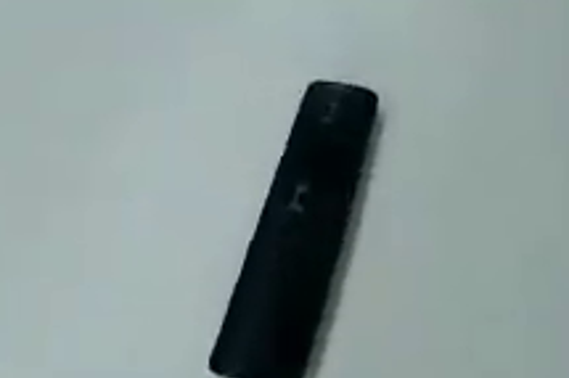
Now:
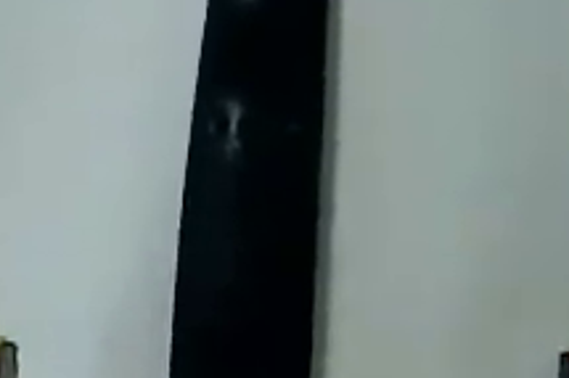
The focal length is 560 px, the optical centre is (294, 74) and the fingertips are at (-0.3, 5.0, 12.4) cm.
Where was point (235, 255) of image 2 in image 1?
[280, 272]
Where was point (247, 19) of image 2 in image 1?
[322, 133]
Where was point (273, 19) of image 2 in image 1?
[334, 136]
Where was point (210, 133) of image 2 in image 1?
[278, 200]
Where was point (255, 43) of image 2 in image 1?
[321, 151]
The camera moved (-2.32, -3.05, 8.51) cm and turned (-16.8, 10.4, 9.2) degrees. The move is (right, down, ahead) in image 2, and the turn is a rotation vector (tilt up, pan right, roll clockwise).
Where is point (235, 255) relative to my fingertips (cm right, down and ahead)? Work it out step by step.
Match in image 1: (280, 272)
Lens distortion: small
Corrected for the turn = (280, 272) rotated by (16.8, -10.4, -9.2) degrees = (198, 110)
Parallax in y = 110 − 255 = -145 px
Pixels from centre = 110 − 74 = 36 px
Depth = (focal length × move down − pixels from centre × move ahead) / parallax = (560 × (-3.05) − 36 × 8.51) / (-145) = (-1708 − 306.36) / (-145) = -2014.36 / (-145) = 13.9 cm
Right of the camera ≈ -1.5 cm
Down from the camera ≈ 4.7 cm
Offset = (right, down, depth) − fingertips = (-1.5, 4.7, 13.9) − (-0.3, 5.0, 12.4) = (-1.2, -0.3, 1.5) cm
Between the fingers? maybe
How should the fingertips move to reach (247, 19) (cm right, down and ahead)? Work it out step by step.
Match in image 1: (322, 133)
Lens distortion: small
Corrected for the turn = (322, 133) rotated by (16.8, -10.4, -9.2) degrees = (215, -30)
Parallax in y = -30 − 19 = -49 px
Pixels from centre = -30 − 74 = -104 px
Depth = (focal length × move down − pixels from centre × move ahead) / parallax = (560 × (-3.05) − (-104) × 8.51) / (-49) = (-1708 − (-885.04)) / (-49) = -822.96 / (-49) = 16.8 cm
Right of the camera = (x − centre x) × depth / focal length = (247 − 294) × 16.8 / 560 = -1.4 cm
Down from the camera = (y − centre y) × depth / focal length = (19 − 74) × 16.8 / 560 = -1.6 cm
Offset = (right, down, depth) − fingertips = (-1.4, -1.6, 16.8) − (-0.3, 5.0, 12.4) = (-1.1, -6.6, 4.4) cm
Between the fingers? no
